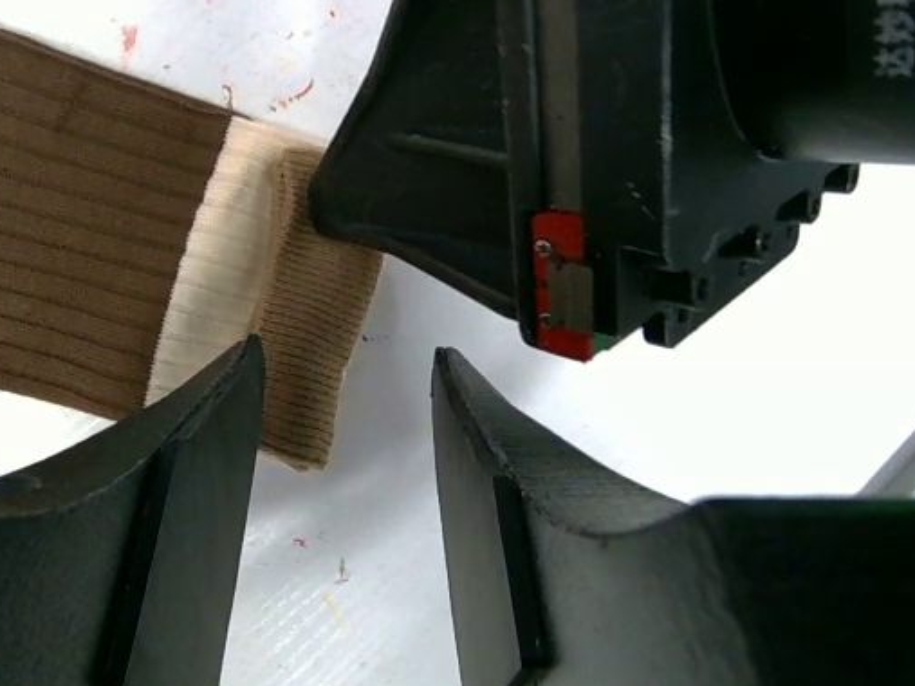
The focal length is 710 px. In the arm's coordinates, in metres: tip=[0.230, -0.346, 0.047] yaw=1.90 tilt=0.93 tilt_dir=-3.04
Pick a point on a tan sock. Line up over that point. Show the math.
Tan sock: pixel (29, 221)
Where the gripper would land: (320, 352)
Error right in the picture ≈ -0.067 m
Error up in the picture ≈ 0.030 m
Picture right, in the arm's axes = (cos(yaw), sin(yaw)) = (cos(1.90), sin(1.90)) = (-0.323, 0.946)
Picture up, in the arm's axes = (-sin(yaw), cos(yaw)) = (-0.946, -0.323)
Move = error right · picture right + error up · picture up = -0.067 · (-0.323, 0.946) + 0.030 · (-0.946, -0.323) = (-0.007, -0.073) m
New position = tip + move = (0.230, -0.346) + (-0.007, -0.073) = (0.223, -0.419) m
Length of the move = √((-0.007)² + (-0.073)²) = 0.073 m
Lined up to begin with (within 0.02 m)? 0.073 ≥ 0.02, so no
